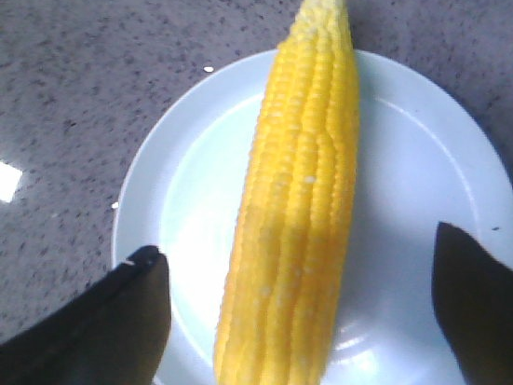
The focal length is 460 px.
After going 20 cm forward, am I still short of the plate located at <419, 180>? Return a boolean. False
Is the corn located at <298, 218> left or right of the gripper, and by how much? It's 0.2 cm to the left.
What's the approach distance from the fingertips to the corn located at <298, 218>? 5.6 cm in the pointing direction.
